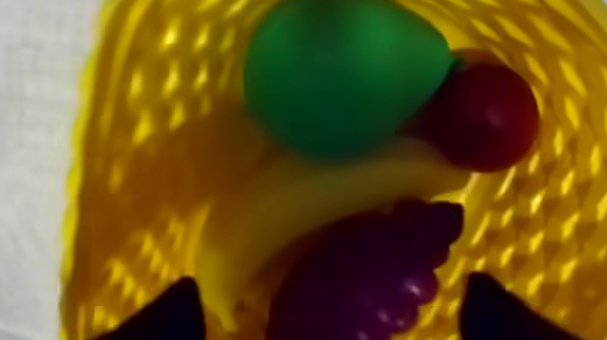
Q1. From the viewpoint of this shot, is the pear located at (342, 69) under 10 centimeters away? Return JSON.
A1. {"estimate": false}

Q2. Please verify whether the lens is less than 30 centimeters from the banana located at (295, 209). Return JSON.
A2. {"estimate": true}

